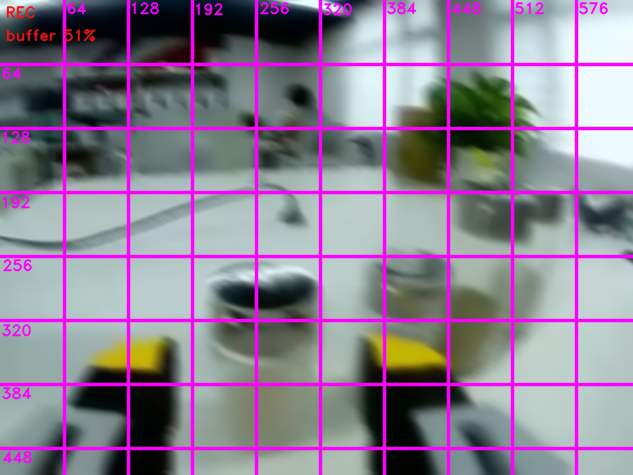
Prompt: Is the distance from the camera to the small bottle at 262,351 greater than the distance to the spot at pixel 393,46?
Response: nope

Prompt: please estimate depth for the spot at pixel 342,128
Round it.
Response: around 2.5 metres

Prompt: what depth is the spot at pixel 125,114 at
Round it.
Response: around 3.9 metres

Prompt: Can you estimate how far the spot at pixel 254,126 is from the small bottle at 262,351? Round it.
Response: around 3.2 metres

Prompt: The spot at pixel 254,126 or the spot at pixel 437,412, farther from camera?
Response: the spot at pixel 254,126

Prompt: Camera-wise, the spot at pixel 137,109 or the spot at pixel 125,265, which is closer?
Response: the spot at pixel 125,265

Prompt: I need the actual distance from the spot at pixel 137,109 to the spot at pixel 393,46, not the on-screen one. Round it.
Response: around 3.7 metres

